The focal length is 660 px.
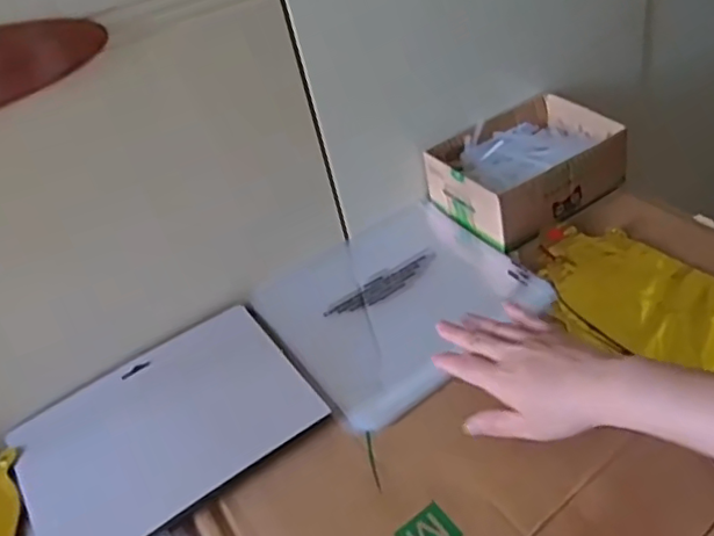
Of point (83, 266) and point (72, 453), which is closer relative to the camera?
point (72, 453)

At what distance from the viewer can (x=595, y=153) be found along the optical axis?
63.8 cm

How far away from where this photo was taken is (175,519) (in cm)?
50.7

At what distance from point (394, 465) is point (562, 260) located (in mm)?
250

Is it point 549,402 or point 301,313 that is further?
point 301,313

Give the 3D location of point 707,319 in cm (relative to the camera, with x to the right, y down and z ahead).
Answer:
(29.7, 4.5, 51.8)

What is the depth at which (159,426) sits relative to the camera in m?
0.568

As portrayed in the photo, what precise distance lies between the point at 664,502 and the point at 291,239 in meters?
0.450

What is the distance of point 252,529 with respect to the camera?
1.607 feet

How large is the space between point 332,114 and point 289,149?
5.9cm

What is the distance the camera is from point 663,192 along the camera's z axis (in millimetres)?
1244

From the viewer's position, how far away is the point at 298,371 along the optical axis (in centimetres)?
56.9

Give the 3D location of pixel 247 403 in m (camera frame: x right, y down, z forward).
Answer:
(-0.080, 0.105, 0.564)

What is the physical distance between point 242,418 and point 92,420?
120 mm

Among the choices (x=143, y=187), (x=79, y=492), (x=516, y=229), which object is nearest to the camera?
(x=79, y=492)

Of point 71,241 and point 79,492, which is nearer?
point 79,492

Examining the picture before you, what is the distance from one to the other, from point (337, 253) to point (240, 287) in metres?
0.103

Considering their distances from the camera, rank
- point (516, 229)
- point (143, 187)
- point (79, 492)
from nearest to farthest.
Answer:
1. point (79, 492)
2. point (516, 229)
3. point (143, 187)

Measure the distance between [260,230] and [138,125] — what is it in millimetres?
155

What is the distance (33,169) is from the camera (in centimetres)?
67.0

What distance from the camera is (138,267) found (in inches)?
27.82

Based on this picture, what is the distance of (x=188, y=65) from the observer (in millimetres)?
697

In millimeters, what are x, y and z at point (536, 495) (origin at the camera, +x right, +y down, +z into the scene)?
(126, 157, 452)
